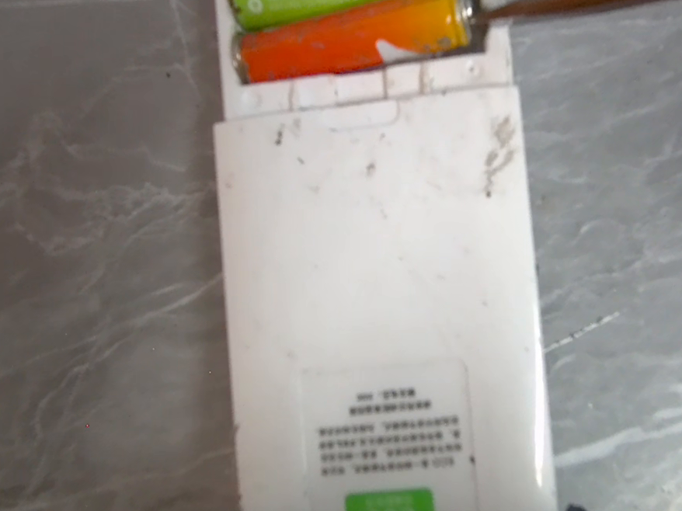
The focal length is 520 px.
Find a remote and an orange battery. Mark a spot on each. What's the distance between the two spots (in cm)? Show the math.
Remote: at (374, 271), depth ≈ 8.9 cm
Orange battery: at (352, 37), depth ≈ 9.3 cm
Offset in the image plane ≈ 3.9 cm
Depth offset = 9.3 − 8.9 = 0.4 cm
Total distance = √(offset in the image plane² + depth offset²) = √(3.9² + 0.4²) = 3.9 cm
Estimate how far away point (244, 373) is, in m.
0.090
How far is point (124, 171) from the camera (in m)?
0.114
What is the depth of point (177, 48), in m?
0.112
